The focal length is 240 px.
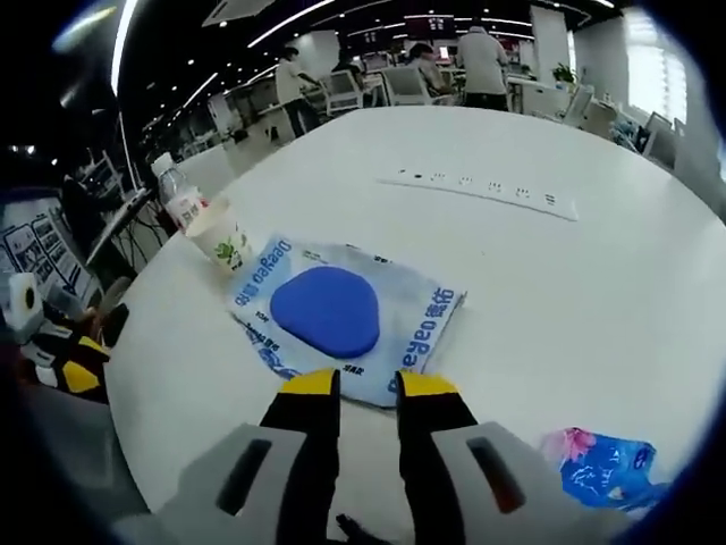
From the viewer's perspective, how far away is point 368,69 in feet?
8.175

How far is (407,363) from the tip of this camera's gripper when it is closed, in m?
0.021

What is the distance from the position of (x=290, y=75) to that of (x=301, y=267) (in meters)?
3.398

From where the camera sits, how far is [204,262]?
12.43 inches

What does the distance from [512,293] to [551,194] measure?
0.635 feet

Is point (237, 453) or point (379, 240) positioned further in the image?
point (379, 240)

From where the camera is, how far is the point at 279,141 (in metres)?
3.944

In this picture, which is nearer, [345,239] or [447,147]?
[345,239]

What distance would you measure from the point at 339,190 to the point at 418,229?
160 millimetres

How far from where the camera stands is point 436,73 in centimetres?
156.2

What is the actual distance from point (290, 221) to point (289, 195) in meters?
0.088

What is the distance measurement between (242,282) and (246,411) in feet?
0.442

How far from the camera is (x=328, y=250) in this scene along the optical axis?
0.782 ft

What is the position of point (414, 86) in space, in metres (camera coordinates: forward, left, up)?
(1.656, -0.422, 1.613)

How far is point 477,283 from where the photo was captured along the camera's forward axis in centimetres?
19.1

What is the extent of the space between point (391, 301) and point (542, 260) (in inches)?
6.06

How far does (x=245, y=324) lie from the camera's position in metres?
0.202

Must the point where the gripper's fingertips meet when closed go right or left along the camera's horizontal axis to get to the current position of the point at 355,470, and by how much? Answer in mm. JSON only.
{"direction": "left", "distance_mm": 19}

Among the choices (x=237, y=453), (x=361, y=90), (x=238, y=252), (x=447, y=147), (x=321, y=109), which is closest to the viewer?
(x=237, y=453)

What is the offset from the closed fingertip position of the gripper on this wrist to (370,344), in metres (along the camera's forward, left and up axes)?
(0.040, 0.009, 0.001)

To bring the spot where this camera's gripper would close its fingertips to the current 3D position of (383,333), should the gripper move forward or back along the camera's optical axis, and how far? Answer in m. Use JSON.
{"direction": "forward", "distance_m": 0.046}

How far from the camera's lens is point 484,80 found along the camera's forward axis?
4.796ft

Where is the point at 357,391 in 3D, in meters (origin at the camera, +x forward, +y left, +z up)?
(0.144, 0.006, -0.081)

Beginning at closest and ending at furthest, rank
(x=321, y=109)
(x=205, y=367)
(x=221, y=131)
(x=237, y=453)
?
(x=237, y=453)
(x=205, y=367)
(x=321, y=109)
(x=221, y=131)

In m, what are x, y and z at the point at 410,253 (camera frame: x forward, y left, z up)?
(0.231, -0.042, 0.015)

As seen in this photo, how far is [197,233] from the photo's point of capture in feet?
0.725

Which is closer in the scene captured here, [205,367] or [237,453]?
[237,453]
